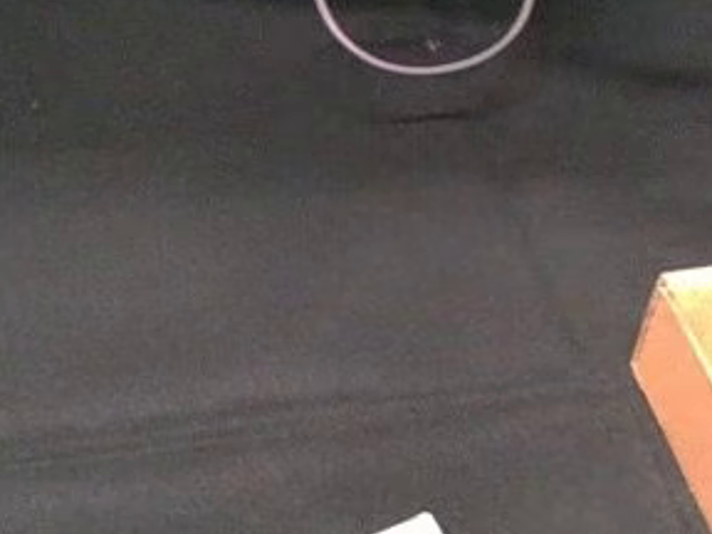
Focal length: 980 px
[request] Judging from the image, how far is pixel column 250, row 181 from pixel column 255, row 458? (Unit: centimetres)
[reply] 11.5 cm
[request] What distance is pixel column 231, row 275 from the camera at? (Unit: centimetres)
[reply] 31.8 cm
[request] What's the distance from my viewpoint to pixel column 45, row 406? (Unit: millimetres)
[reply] 280 mm
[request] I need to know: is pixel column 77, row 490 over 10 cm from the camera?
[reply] yes
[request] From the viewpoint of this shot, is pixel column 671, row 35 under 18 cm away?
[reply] no
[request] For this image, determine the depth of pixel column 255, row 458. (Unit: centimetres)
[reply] 27.1 cm
